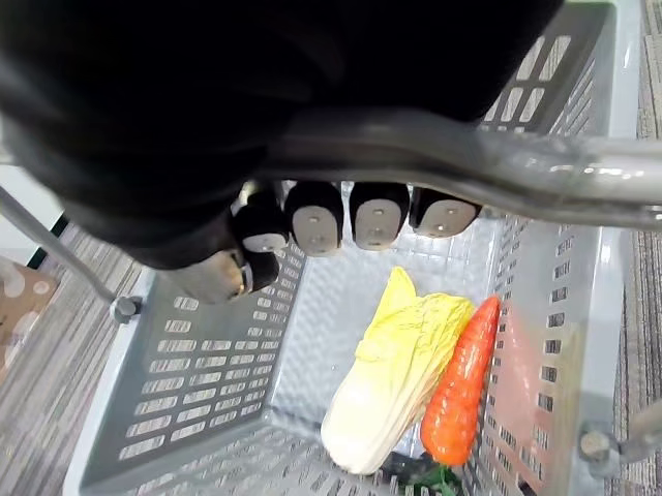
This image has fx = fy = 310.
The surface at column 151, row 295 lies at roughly 196 mm from the camera.
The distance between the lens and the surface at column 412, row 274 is 337 mm.
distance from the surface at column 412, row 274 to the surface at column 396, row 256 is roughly 27 mm
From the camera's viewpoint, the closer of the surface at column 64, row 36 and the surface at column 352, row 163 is the surface at column 64, row 36.
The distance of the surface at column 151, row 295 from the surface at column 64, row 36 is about 182 mm.
